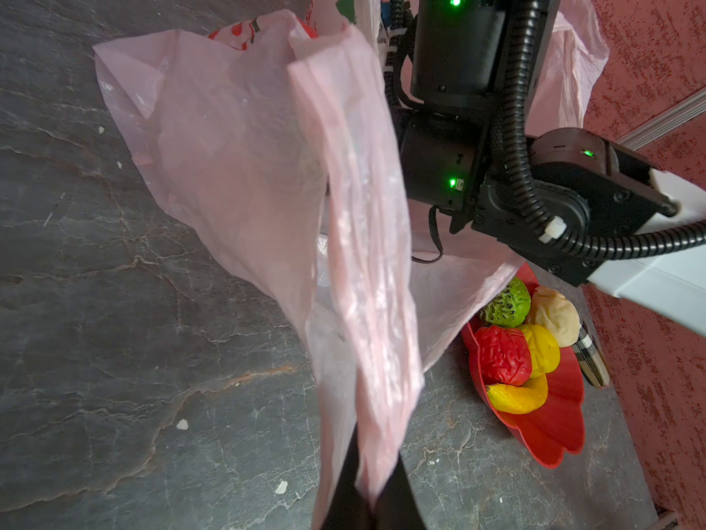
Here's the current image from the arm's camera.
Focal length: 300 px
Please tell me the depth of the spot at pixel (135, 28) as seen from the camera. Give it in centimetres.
Roughly 28.6 centimetres.
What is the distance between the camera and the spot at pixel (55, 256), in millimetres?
Roughly 199 millimetres.
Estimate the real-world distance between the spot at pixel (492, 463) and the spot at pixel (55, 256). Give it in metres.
Roughly 0.428 metres.
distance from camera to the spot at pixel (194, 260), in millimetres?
Roughly 241 millimetres.
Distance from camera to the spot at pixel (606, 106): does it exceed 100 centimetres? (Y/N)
N.
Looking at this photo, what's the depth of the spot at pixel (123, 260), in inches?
Roughly 8.5 inches.
